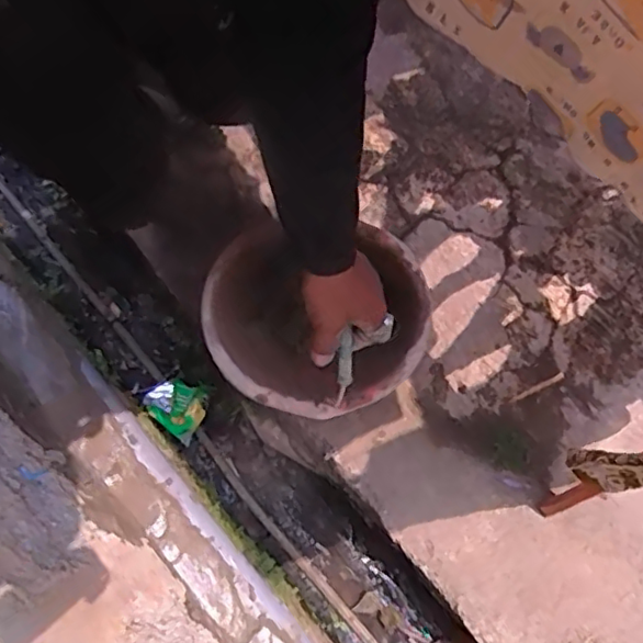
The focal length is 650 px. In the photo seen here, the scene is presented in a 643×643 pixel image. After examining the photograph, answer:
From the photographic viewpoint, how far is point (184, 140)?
122.1 cm

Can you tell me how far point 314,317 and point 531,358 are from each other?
0.720m

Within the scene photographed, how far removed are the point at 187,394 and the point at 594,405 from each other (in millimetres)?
792

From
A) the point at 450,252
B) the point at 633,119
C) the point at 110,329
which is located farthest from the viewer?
the point at 110,329

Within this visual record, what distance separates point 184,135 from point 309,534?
82.4cm

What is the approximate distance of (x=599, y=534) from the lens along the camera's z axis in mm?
1138

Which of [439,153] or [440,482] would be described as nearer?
[440,482]

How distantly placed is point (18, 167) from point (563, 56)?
4.715 ft

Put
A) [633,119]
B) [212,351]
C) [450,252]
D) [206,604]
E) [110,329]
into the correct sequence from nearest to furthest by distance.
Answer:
1. [633,119]
2. [212,351]
3. [206,604]
4. [450,252]
5. [110,329]

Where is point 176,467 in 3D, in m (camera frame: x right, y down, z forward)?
(-0.265, 0.267, 1.176)

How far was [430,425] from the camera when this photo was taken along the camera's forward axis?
1183 millimetres

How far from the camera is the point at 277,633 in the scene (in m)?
1.030

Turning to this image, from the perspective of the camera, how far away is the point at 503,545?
1.141 metres

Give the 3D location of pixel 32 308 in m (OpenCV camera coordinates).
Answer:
(-0.532, -0.023, 1.189)

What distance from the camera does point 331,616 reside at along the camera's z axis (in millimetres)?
1269

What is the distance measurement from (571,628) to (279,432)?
2.011 feet

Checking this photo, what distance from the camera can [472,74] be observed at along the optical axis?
129.1 centimetres

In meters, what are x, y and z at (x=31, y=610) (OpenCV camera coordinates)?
(-0.274, 0.273, 0.609)

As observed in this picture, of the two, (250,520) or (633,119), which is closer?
(633,119)

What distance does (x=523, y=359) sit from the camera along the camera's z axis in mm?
1197

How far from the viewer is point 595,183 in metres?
1.222

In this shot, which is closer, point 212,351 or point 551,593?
point 212,351

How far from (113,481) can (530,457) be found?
0.724 m
